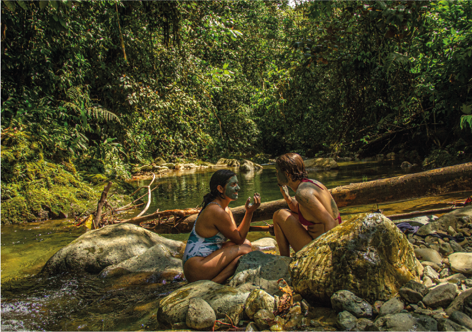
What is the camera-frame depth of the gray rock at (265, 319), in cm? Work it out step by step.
Opposite edges: (262, 309), (262, 330)
True size across the line of sight ≈ 17.0 cm
Size in the image = 330 - 309 = 21 px
Focal length ≈ 320 px
Distance from the camera = focal length * true size / size in the image = 320 * 17.0 / 21 = 259.0 cm
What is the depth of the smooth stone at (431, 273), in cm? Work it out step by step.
Opposite edges: (423, 269), (438, 277)
True size across the line of sight ≈ 15.9 cm
Size in the image = sqrt((438 - 423)^2 + (277 - 269)^2) = 17 px
Distance from the camera = focal length * true size / size in the image = 320 * 15.9 / 17 = 299.3 cm
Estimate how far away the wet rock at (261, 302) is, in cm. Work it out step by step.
Opposite edges: (252, 290), (252, 318)
True size across the line of sight ≈ 23.6 cm
Size in the image = 318 - 290 = 28 px
Distance from the camera = focal length * true size / size in the image = 320 * 23.6 / 28 = 269.7 cm
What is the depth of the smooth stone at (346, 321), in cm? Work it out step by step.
Opposite edges: (336, 321), (357, 321)
True size across the line of sight ≈ 15.8 cm
Size in the image = 357 - 336 = 21 px
Distance from the camera = focal length * true size / size in the image = 320 * 15.8 / 21 = 240.8 cm
